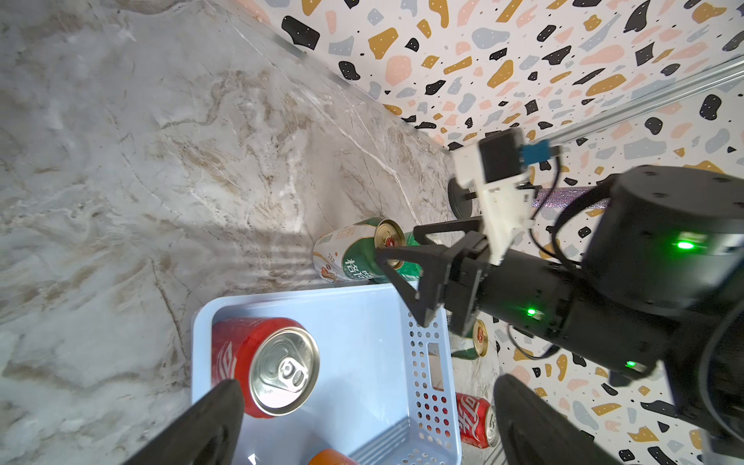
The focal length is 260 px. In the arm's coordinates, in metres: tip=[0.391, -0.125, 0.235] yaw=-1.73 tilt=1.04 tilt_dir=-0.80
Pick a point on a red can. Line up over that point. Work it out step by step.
Red can: pixel (264, 351)
Going straight down, the gripper lands at: (248, 363)
Offset right in the image ≈ 0.010 m
Offset up in the image ≈ 0.007 m
Image right, in the arm's axes = (cos(yaw), sin(yaw)) = (cos(-1.73), sin(-1.73)) = (-0.159, -0.987)
Image up, in the arm's axes = (-sin(yaw), cos(yaw)) = (0.987, -0.159)
Move = offset right · image right + offset up · image up = 0.010 · (-0.159, -0.987) + 0.007 · (0.987, -0.159) = (0.005, -0.011) m
New position = tip + move = (0.391, -0.125) + (0.005, -0.011) = (0.396, -0.136) m
Distance to move = √(0.005² + (-0.011)²) = 0.012 m
Lined up to begin with (within 0.02 m)? 0.012 < 0.02, so yes
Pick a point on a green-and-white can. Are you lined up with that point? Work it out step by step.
Green-and-white can: pixel (345, 249)
Going straight down, the gripper lands at: (248, 363)
Offset right in the image ≈ 0.109 m
Offset up in the image ≈ 0.098 m
Image right, in the arm's axes = (cos(yaw), sin(yaw)) = (cos(-1.73), sin(-1.73)) = (-0.159, -0.987)
Image up, in the arm's axes = (-sin(yaw), cos(yaw)) = (0.987, -0.159)
Move = offset right · image right + offset up · image up = 0.109 · (-0.159, -0.987) + 0.098 · (0.987, -0.159) = (0.079, -0.123) m
New position = tip + move = (0.391, -0.125) + (0.079, -0.123) = (0.470, -0.248) m
Distance to move = √(0.079² + (-0.123)²) = 0.146 m
Lined up (within 0.02 m)? 0.146 ≥ 0.02, so no
